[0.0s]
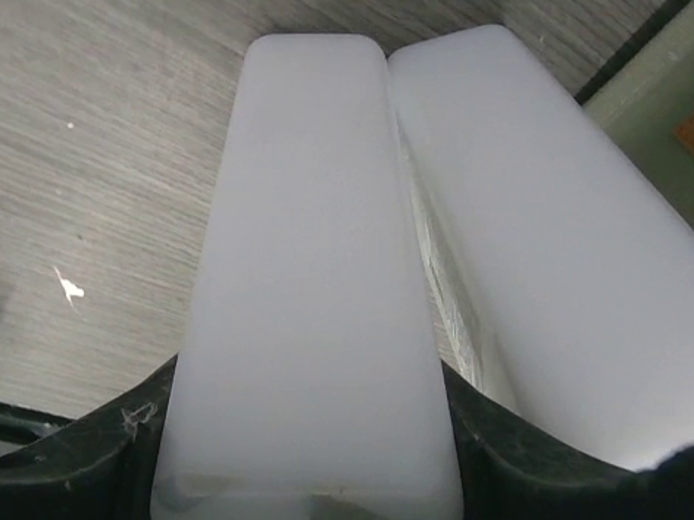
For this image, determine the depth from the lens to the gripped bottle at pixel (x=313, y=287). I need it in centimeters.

10.3 centimetres, roughly.

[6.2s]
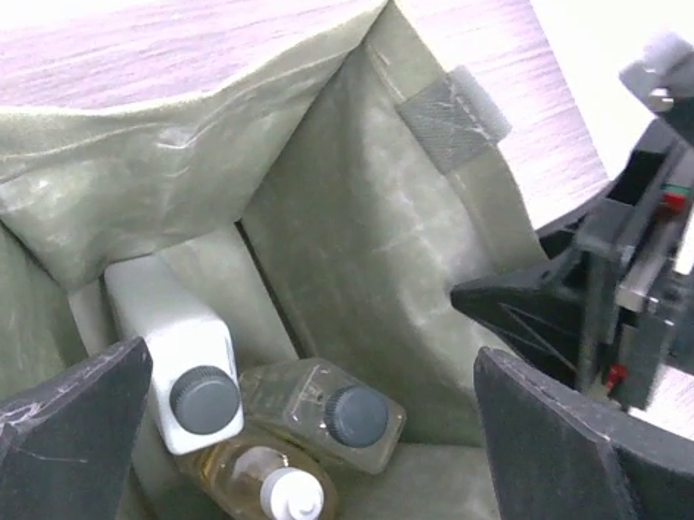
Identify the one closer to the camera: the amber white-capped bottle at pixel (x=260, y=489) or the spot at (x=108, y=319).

The closer one is the amber white-capped bottle at pixel (x=260, y=489).

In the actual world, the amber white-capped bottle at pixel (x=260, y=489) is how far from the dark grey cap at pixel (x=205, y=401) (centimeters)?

Close to 6.4 centimetres.

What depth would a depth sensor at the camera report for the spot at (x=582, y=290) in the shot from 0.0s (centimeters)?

Roughly 11.4 centimetres.

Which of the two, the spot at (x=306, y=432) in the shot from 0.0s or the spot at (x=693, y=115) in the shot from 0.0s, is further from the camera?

The more distant is the spot at (x=693, y=115) in the shot from 0.0s.

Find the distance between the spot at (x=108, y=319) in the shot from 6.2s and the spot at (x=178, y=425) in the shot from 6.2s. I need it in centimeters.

~17.8 centimetres

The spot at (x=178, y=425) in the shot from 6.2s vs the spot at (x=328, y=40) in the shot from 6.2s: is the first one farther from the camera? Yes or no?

Yes

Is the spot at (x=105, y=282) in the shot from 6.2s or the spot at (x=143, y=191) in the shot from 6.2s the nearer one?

Should be the spot at (x=143, y=191) in the shot from 6.2s.

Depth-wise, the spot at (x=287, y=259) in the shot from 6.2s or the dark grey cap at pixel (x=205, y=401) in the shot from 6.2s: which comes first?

Looks like the dark grey cap at pixel (x=205, y=401) in the shot from 6.2s.

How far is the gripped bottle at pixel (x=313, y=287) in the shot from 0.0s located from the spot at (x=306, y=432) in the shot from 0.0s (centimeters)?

Estimated: 3.0 centimetres.

